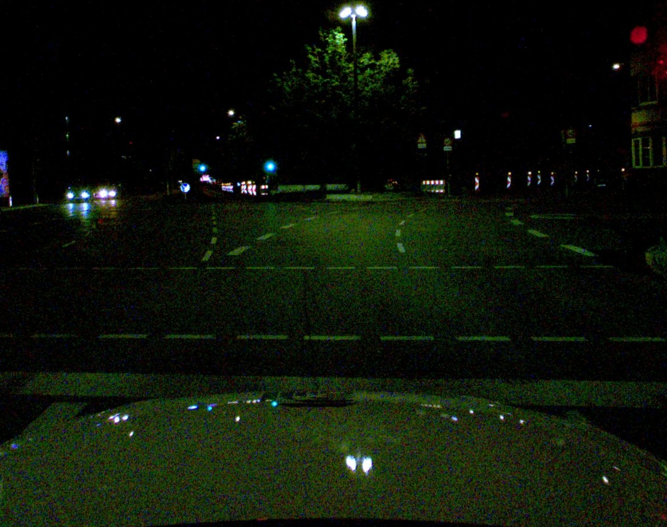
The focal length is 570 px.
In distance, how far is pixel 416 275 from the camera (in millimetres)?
8887

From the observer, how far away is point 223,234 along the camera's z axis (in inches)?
622

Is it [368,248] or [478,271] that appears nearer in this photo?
[478,271]

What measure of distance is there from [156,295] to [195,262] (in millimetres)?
2845

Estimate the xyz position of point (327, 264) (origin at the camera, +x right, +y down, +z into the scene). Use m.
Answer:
(-0.15, 0.00, 10.14)

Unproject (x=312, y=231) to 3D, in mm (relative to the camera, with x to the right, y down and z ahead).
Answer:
(-661, -907, 16168)

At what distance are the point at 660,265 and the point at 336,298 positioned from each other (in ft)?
18.2

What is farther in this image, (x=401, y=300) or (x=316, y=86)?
(x=316, y=86)

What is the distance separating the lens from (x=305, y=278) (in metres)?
8.72

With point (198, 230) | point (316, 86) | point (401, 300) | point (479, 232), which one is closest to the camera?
point (401, 300)

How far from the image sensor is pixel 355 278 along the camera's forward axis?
8.68 meters

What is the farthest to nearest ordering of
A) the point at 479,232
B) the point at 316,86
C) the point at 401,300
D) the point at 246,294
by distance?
the point at 316,86 → the point at 479,232 → the point at 246,294 → the point at 401,300

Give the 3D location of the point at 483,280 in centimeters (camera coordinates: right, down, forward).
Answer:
(211, 22, 839)

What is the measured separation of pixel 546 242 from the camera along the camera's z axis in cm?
1248

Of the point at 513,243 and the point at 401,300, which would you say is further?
the point at 513,243

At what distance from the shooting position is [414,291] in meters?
7.67

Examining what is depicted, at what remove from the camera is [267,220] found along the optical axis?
65.7 ft

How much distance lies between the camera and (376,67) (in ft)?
140

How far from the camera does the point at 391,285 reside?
8.20 meters

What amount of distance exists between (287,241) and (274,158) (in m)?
43.3

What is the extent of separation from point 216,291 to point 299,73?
117 feet

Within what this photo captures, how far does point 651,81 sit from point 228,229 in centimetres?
2359

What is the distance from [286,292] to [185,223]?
43.2 ft
